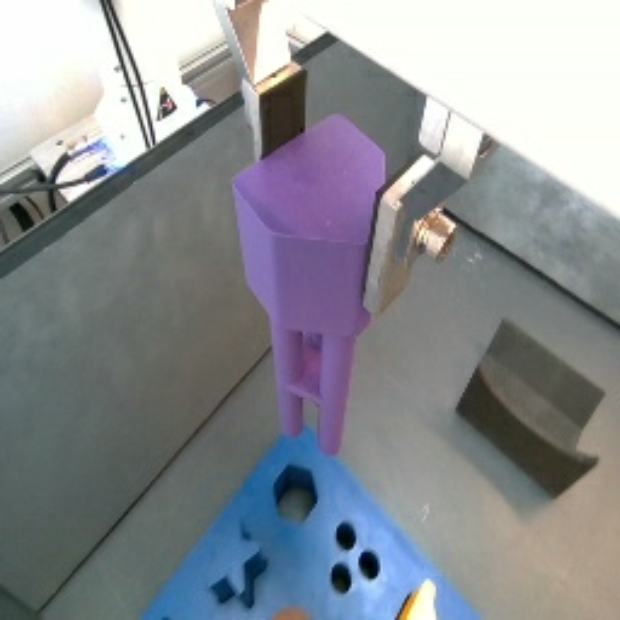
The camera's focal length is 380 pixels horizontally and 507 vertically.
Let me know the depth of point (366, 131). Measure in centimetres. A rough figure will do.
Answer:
It's roughly 58 centimetres from the lens.
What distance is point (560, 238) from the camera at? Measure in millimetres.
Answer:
Its depth is about 528 millimetres.
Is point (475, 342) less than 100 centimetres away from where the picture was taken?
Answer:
Yes.
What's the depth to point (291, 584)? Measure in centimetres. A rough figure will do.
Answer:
32 centimetres.
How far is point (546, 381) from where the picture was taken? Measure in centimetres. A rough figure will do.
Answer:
45 centimetres or so.
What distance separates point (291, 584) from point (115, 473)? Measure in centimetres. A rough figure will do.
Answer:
It's about 20 centimetres.
